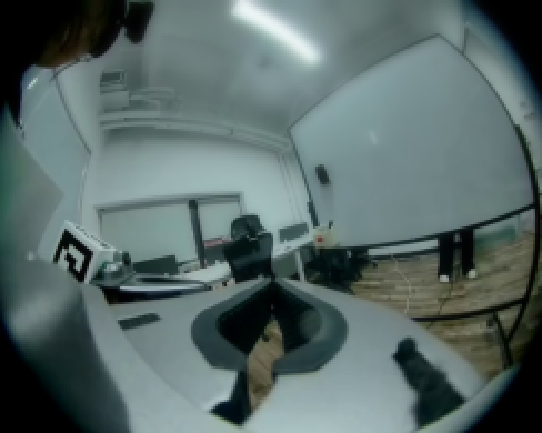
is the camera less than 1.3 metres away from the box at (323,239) Yes
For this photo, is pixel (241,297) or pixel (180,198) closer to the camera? Pixel (241,297) is closest.
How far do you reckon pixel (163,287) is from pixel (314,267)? That's roughly 1.70 metres.
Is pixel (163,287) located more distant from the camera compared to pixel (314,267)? No
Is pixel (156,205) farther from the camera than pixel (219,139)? No
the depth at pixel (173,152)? Maybe 1.55 metres.
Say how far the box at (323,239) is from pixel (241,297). I'd say 0.63 metres.
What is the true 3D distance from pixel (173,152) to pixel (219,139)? ~0.84 metres
